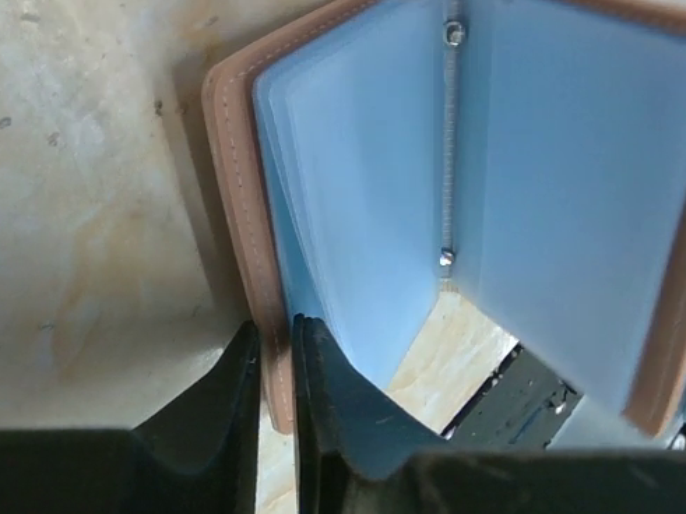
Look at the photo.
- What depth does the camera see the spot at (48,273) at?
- Around 10.6cm.
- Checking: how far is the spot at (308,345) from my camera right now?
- Around 13.0cm.
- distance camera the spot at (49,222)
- Around 10.3cm.
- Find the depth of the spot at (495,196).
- Around 16.6cm.
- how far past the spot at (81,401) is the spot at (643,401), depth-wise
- Around 3.7cm.
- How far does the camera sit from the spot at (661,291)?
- Around 14.1cm.
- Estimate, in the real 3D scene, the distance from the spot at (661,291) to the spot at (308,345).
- Around 8.0cm.
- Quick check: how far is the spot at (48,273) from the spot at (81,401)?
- Around 3.2cm.
